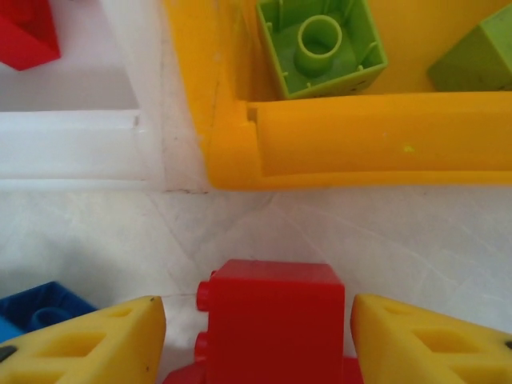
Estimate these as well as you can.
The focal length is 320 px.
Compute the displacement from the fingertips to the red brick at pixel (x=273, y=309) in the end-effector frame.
right: 4mm, then up: 6mm, then back: 4mm
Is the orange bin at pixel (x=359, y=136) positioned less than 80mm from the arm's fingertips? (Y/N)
Y
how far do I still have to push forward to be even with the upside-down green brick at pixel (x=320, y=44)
48mm
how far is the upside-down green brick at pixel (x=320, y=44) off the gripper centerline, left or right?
right: 21mm
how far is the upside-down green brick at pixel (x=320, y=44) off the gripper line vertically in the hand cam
up: 71mm
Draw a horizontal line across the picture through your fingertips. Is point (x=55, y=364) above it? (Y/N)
N
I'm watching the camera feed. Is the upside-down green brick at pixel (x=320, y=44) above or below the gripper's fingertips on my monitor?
above
